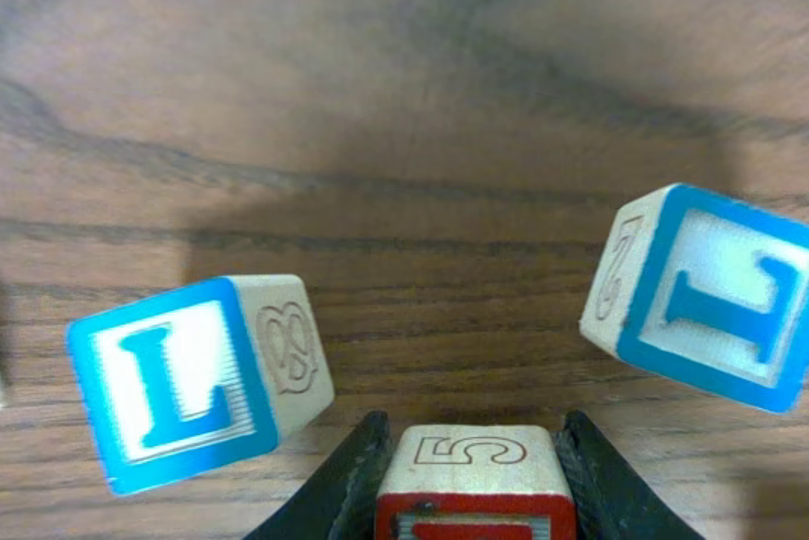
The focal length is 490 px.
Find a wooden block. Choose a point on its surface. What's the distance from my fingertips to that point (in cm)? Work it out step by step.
Where the fingertips would meet: pixel (462, 442), depth ~ 9.5 cm
Wooden block: pixel (474, 486), depth ~ 7.2 cm
Forward = object depth - fingertip depth = 7.2 - 9.5 = -2.3 cm
Right of the fingertips ~ 0.2 cm
Down from the fingertips ~ -0.2 cm
Total distance = sqrt(forward**2 + right**2 + down**2) = sqrt((-2.3)**2 + 0.2**2 + (-0.2)**2) = 2.3 cm
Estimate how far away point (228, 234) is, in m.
0.111
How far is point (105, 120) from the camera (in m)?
0.112
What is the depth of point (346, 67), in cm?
11.0
